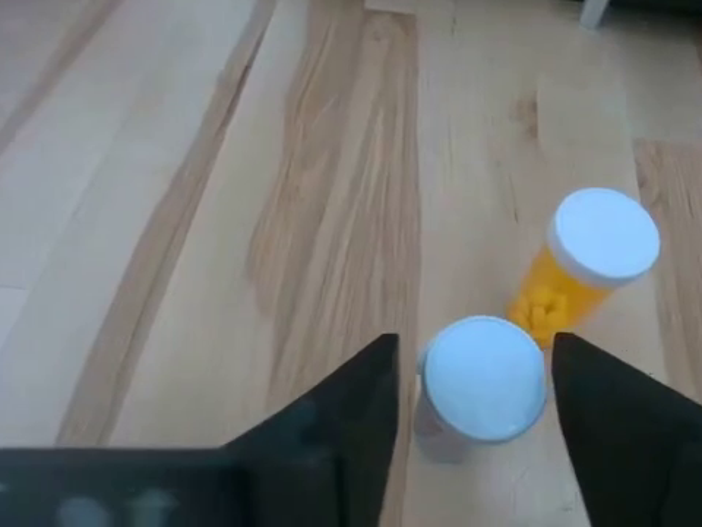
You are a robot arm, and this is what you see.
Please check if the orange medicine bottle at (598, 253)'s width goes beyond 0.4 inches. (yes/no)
yes
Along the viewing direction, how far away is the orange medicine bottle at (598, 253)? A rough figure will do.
11 centimetres
